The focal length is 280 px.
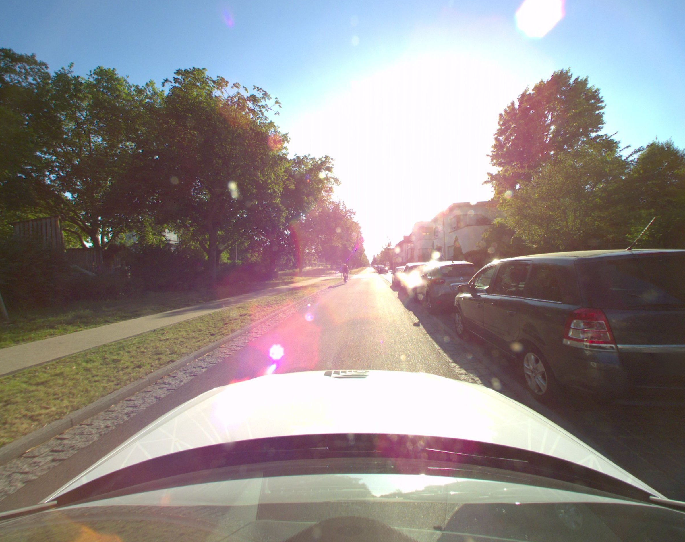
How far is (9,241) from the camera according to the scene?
8.16 meters

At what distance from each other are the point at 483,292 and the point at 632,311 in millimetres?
2130

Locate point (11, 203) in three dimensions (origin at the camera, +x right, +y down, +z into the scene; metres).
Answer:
(-18.86, -3.81, 15.82)

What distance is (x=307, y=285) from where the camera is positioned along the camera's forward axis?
20739 mm

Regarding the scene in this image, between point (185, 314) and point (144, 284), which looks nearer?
point (185, 314)

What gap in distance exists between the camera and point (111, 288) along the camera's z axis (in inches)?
442

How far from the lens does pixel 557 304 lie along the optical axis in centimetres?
270

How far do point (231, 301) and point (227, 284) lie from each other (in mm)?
9217

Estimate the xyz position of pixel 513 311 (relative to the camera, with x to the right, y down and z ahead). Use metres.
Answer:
(2.11, 0.49, 3.44)

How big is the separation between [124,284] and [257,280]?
12.7 metres

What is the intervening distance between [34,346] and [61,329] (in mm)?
1646

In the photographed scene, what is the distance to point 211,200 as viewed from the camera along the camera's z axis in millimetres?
14710

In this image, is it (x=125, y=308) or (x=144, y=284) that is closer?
(x=125, y=308)

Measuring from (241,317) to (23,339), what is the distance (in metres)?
4.42

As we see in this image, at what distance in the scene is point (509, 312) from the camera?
3.51 m

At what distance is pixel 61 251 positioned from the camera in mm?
9357

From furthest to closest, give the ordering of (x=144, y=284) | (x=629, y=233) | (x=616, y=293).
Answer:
(x=144, y=284) > (x=629, y=233) > (x=616, y=293)

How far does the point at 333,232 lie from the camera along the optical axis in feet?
107

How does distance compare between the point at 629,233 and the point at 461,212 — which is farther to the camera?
the point at 461,212

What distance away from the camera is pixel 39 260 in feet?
28.1

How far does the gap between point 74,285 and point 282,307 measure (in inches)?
302

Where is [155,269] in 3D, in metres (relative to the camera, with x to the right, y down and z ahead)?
(-9.32, -0.10, 13.88)

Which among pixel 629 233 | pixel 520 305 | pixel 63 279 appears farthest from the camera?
pixel 63 279
